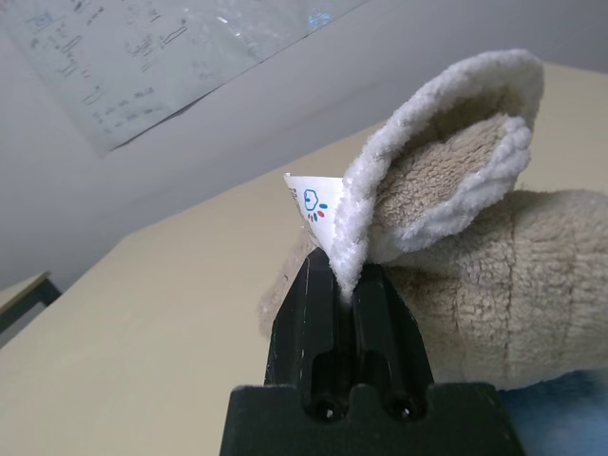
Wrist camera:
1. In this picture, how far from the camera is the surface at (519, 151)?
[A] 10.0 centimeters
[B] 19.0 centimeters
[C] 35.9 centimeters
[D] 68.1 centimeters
[A] 10.0 centimeters
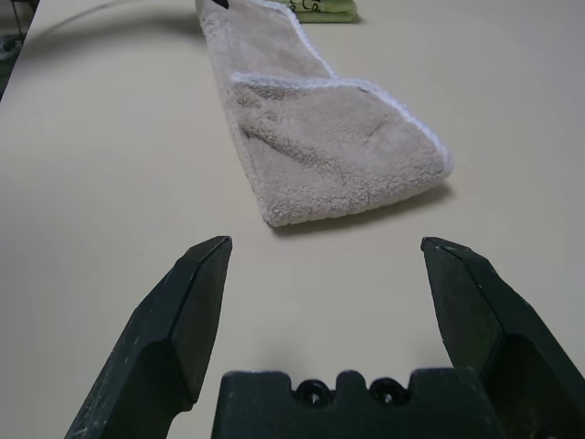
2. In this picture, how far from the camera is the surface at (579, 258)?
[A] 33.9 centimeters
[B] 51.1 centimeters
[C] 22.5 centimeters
[C] 22.5 centimeters
